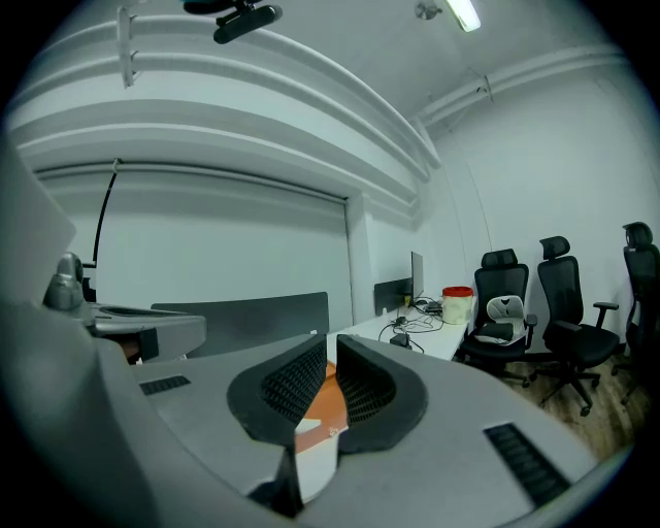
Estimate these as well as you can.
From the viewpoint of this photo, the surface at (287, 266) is 1.022 m away.
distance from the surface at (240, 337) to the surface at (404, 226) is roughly 1.827 m
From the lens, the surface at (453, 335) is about 0.605 m away.
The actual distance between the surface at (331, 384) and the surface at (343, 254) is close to 1.037 m.
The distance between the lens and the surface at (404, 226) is 1.695 m.
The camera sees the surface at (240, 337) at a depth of 0.568 m.
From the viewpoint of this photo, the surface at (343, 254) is 1.334 m away.
